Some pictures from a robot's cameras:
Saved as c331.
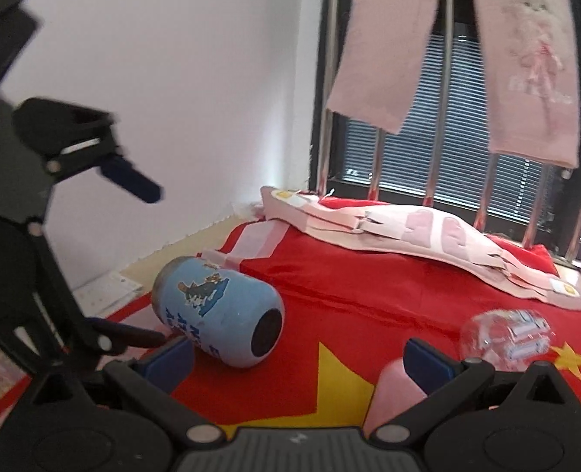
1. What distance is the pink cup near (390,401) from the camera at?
16.0 cm
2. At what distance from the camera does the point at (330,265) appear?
43.0 cm
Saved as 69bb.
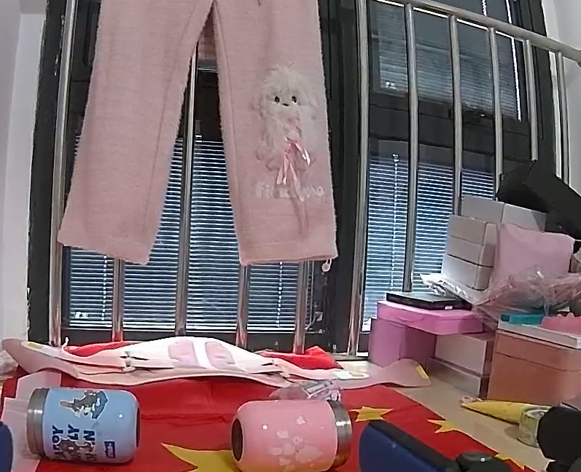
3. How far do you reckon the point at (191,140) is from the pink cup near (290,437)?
69.7 cm
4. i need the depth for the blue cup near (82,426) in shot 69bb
47.6 cm
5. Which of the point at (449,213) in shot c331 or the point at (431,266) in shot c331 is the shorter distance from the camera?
the point at (431,266) in shot c331
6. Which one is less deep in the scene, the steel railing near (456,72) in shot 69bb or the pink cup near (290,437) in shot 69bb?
the pink cup
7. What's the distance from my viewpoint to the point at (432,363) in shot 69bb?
104.3 cm
